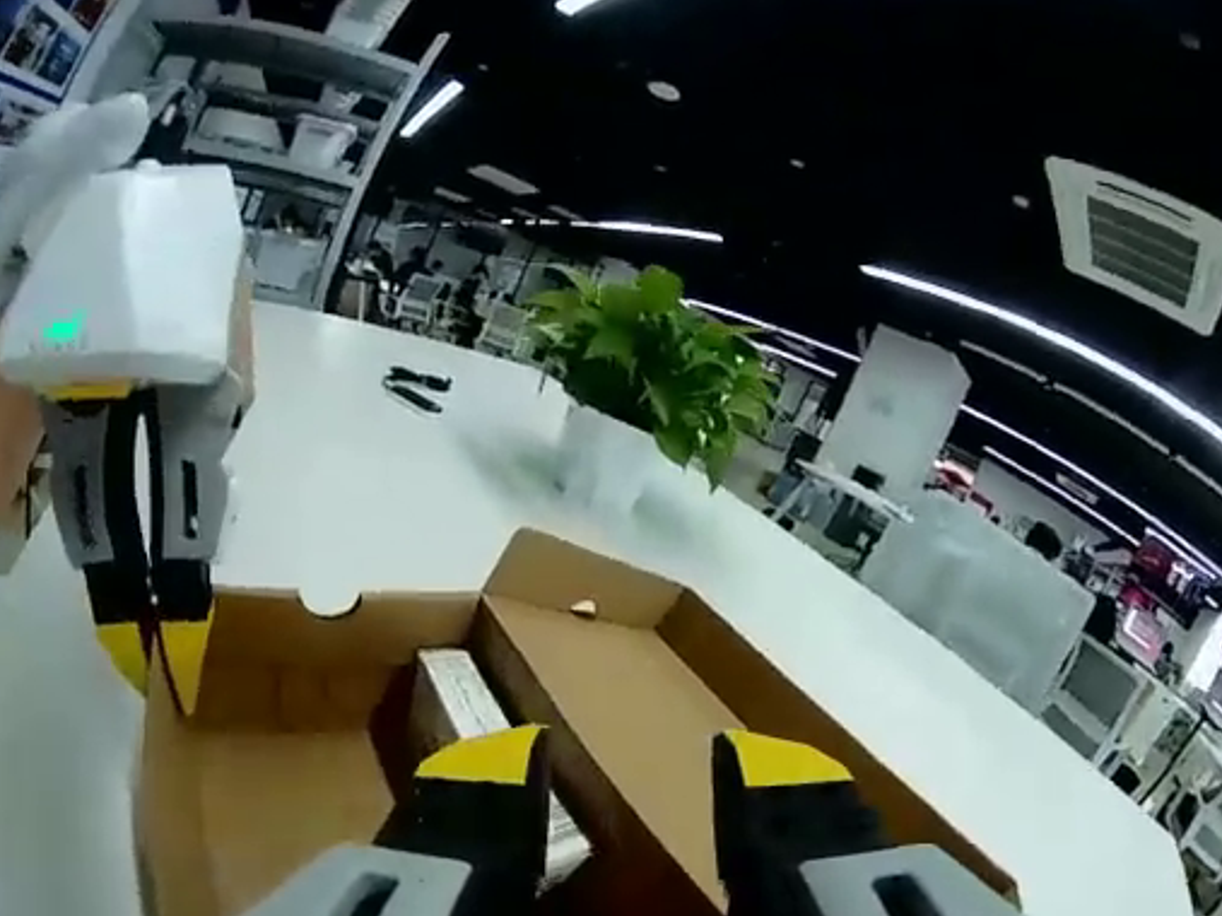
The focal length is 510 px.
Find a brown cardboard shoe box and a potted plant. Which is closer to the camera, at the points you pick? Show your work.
Brown cardboard shoe box: pixel (292, 755), depth ≈ 18.8 cm
Potted plant: pixel (656, 374), depth ≈ 61.2 cm
Compare the depths: 18.8 < 61.2
Answer: brown cardboard shoe box
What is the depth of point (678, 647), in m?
0.327
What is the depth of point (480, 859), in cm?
5.7
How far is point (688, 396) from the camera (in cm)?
62.0
